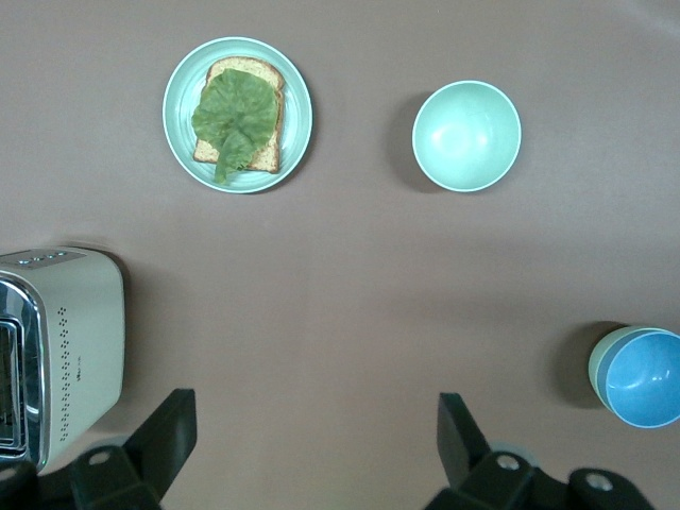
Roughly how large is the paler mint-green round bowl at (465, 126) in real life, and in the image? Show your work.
Actual span ≈ 13.5 cm
Edges: (466, 81), (466, 191)
Span in the image = 191 - 81 = 110 px
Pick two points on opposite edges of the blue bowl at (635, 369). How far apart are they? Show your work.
Actual span ≈ 13.2 cm
Edges: (634, 327), (634, 425)
Span in the image = 425 - 327 = 98 px
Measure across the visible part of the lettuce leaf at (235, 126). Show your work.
Actual span ≈ 10.4 cm
Edges: (200, 95), (260, 148)
Span in the image = √((260 - 200)² + (148 - 95)²) = 80 px
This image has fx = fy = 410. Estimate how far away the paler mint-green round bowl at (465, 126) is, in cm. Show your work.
Distance from the camera = focal length · actual span / span in the image = 410 · 13.5 / 110 = 50.3 cm
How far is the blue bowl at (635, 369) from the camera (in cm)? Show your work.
Distance from the camera = focal length · actual span / span in the image = 410 · 13.2 / 98 = 55.2 cm
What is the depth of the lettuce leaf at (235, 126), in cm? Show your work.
Distance from the camera = focal length · actual span / span in the image = 410 · 10.4 / 80 = 53.3 cm
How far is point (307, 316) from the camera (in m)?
0.609
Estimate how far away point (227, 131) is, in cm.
54.0
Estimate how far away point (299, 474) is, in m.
0.653
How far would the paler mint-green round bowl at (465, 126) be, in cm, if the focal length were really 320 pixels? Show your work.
Distance from the camera = focal length · actual span / span in the image = 320 · 13.5 / 110 = 39.3 cm
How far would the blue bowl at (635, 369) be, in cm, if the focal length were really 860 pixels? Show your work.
Distance from the camera = focal length · actual span / span in the image = 860 · 13.2 / 98 = 115.8 cm
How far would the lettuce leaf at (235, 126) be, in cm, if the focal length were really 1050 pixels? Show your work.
Distance from the camera = focal length · actual span / span in the image = 1050 · 10.4 / 80 = 136.5 cm
